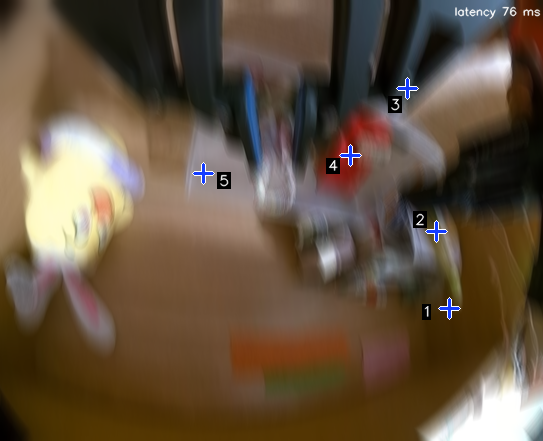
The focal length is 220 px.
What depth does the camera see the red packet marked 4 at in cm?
25
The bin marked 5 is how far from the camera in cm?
25
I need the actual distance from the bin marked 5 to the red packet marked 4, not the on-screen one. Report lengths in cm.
18
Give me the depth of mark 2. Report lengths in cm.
31
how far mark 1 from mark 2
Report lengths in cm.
22
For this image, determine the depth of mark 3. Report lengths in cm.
5
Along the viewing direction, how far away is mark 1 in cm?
36
